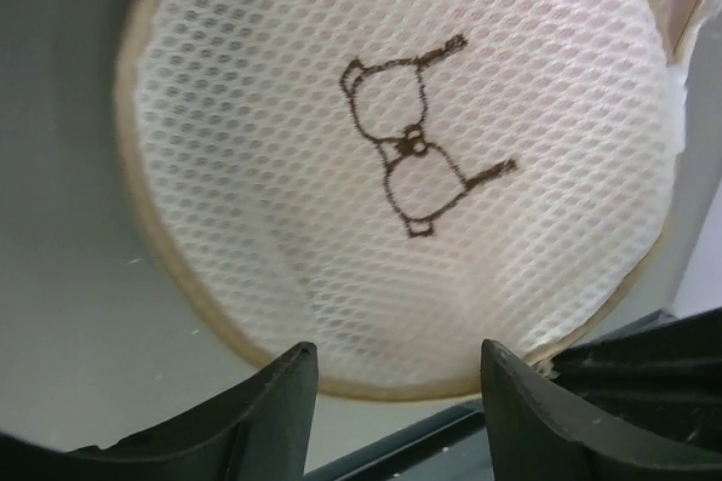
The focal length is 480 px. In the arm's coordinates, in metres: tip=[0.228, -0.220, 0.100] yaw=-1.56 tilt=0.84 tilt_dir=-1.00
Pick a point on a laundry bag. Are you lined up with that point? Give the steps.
Laundry bag: pixel (365, 244)
Spot straight below the gripper: (377, 340)
Offset right in the picture ≈ 0.004 m
Offset up in the picture ≈ 0.030 m
Picture right, in the arm's axes = (cos(yaw), sin(yaw)) = (cos(-1.56), sin(-1.56)) = (0.011, -1.000)
Picture up, in the arm's axes = (-sin(yaw), cos(yaw)) = (1.000, 0.011)
Move = offset right × picture right + offset up × picture up = 0.004 × (0.011, -1.000) + 0.030 × (1.000, 0.011) = (0.030, -0.004) m
New position = tip + move = (0.228, -0.220) + (0.030, -0.004) = (0.258, -0.224) m
Distance to move = √(0.030² + (-0.004)²) = 0.030 m
Lined up (within 0.02 m)? 0.030 ≥ 0.02, so no
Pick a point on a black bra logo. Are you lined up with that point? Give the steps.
Black bra logo: pixel (412, 145)
Spot straight below the gripper: (377, 340)
Offset right in the picture ≈ 0.022 m
Offset up in the picture ≈ 0.059 m
Picture right, in the arm's axes = (cos(yaw), sin(yaw)) = (cos(-1.56), sin(-1.56)) = (0.011, -1.000)
Picture up, in the arm's axes = (-sin(yaw), cos(yaw)) = (1.000, 0.011)
Move = offset right × picture right + offset up × picture up = 0.022 × (0.011, -1.000) + 0.059 × (1.000, 0.011) = (0.059, -0.021) m
New position = tip + move = (0.228, -0.220) + (0.059, -0.021) = (0.287, -0.241) m
Distance to move = √(0.059² + (-0.021)²) = 0.063 m
Lined up (within 0.02 m)? 0.063 ≥ 0.02, so no
